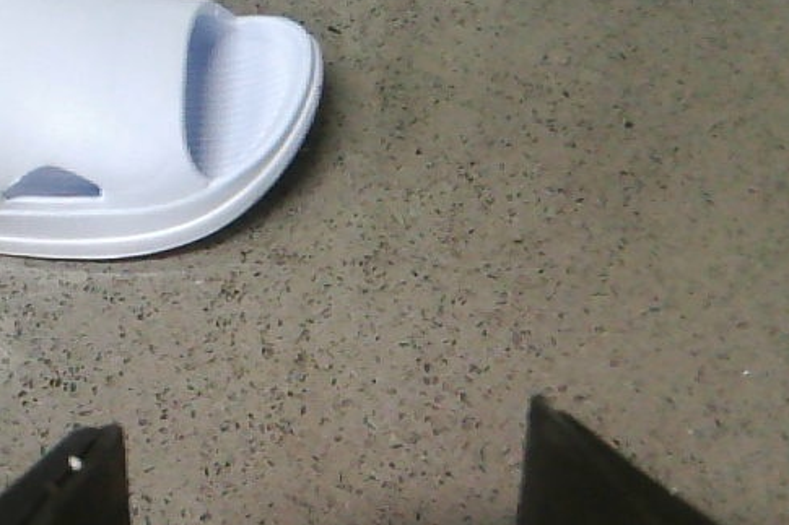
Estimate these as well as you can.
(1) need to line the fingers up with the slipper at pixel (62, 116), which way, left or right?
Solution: left
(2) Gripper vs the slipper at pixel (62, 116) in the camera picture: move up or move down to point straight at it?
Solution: up
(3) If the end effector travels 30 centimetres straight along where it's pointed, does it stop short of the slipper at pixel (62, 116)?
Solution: nope
